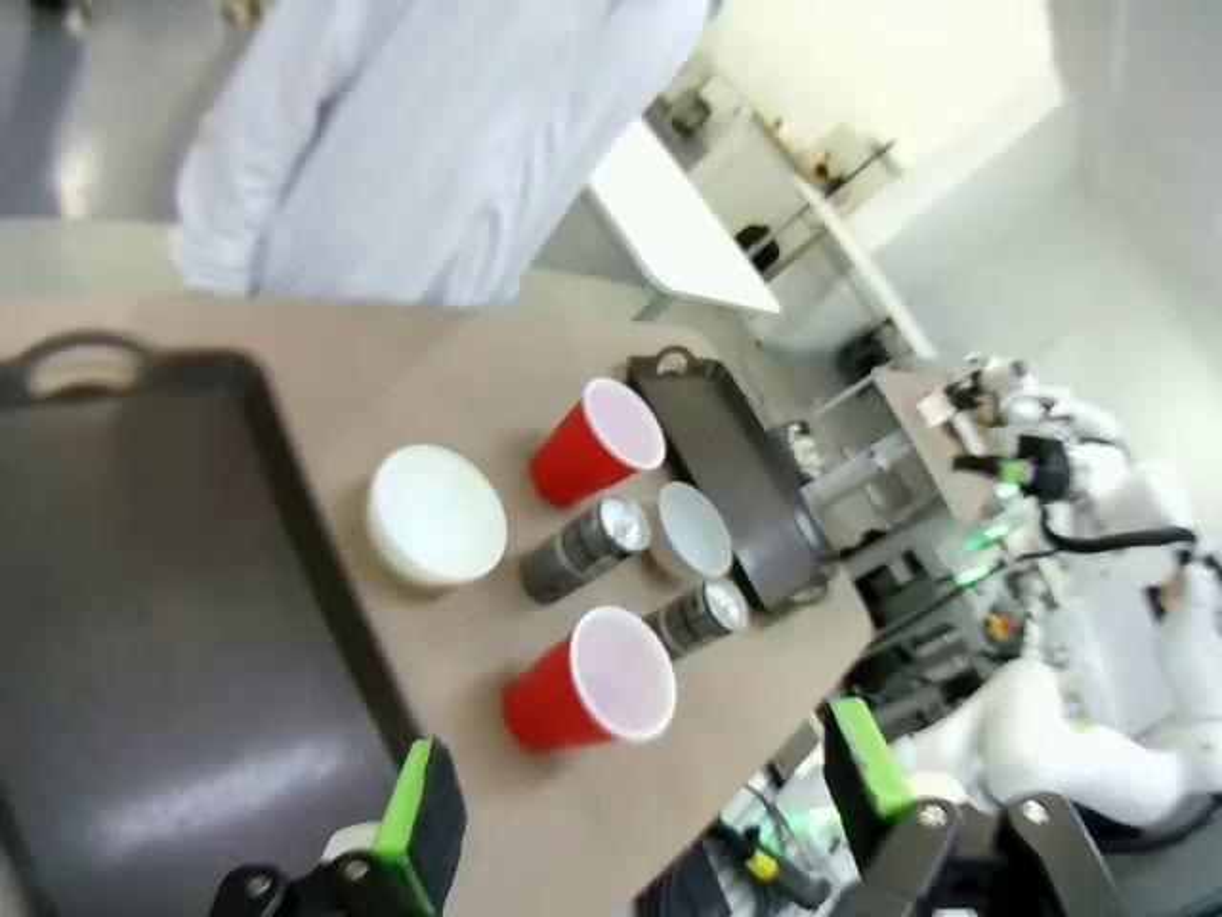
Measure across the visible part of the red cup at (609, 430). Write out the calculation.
True size ≈ 12.7 cm
Endpoints: (531, 464), (652, 412)
Size in the image = √((652 − 531)² + (464 − 412)²) = 132 px
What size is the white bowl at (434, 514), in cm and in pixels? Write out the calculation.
True size ≈ 10.9 cm
Endpoints: (382, 466), (487, 571)
Size in the image = √((487 − 382)² + (571 − 466)²) = 148 px
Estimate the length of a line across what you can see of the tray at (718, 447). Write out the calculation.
True size ≈ 41.6 cm
Endpoints: (666, 350), (806, 602)
Size in the image = √((806 − 666)² + (602 − 350)²) = 288 px
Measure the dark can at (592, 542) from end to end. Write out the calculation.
True size ≈ 11.9 cm
Endpoints: (523, 583), (644, 512)
Size in the image = √((644 − 523)² + (583 − 512)²) = 140 px
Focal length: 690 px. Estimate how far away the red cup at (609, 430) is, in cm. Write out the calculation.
Distance = focal length × true size ÷ size in the image = 690 × 12.7 ÷ 132 = 66.4 cm
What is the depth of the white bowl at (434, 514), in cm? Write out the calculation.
Distance = focal length × true size ÷ size in the image = 690 × 10.9 ÷ 148 = 50.8 cm
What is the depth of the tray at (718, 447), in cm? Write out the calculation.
Distance = focal length × true size ÷ size in the image = 690 × 41.6 ÷ 288 = 99.7 cm
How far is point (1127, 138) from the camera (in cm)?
346.6
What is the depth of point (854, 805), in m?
0.115
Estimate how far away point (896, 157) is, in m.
4.241
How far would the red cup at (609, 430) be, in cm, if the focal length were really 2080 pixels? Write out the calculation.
Distance = focal length × true size ÷ size in the image = 2080 × 12.7 ÷ 132 = 200.1 cm
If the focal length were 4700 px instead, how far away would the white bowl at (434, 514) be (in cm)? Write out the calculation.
Distance = focal length × true size ÷ size in the image = 4700 × 10.9 ÷ 148 = 346.1 cm
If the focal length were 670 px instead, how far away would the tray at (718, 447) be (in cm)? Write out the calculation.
Distance = focal length × true size ÷ size in the image = 670 × 41.6 ÷ 288 = 96.8 cm
